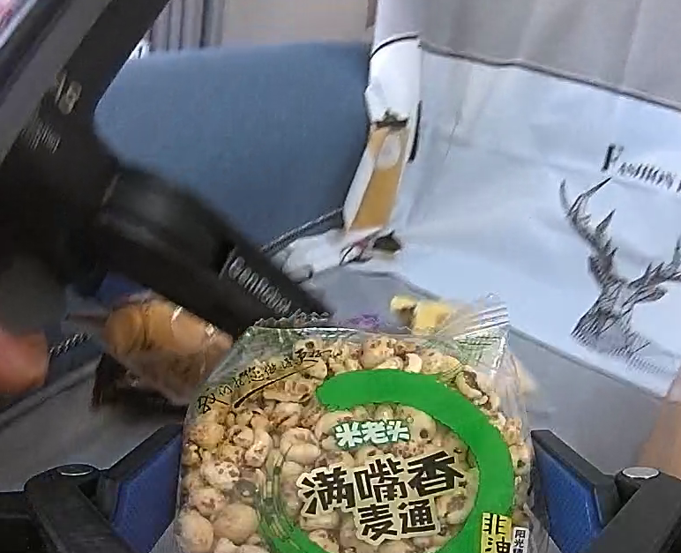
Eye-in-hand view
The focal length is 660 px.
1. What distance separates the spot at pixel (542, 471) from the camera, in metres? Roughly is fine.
Around 0.12m
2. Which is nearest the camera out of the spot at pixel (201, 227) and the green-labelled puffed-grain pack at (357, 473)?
The green-labelled puffed-grain pack at (357, 473)
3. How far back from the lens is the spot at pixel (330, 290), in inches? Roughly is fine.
Around 22in
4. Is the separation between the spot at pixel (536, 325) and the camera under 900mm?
Yes
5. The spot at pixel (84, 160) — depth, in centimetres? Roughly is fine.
Around 15cm
